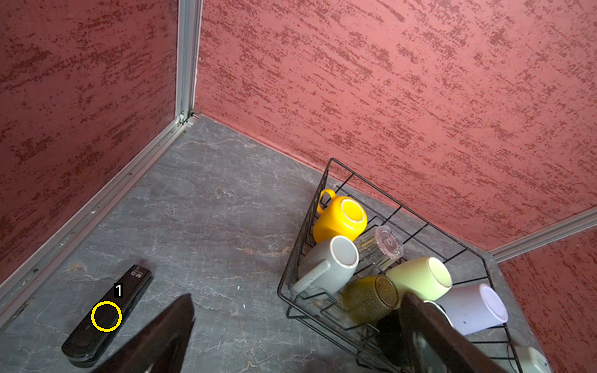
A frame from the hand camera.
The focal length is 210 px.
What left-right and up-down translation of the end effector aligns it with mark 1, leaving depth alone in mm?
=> Left 220 mm / down 149 mm
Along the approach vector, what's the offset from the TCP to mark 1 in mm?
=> Approximately 90 mm
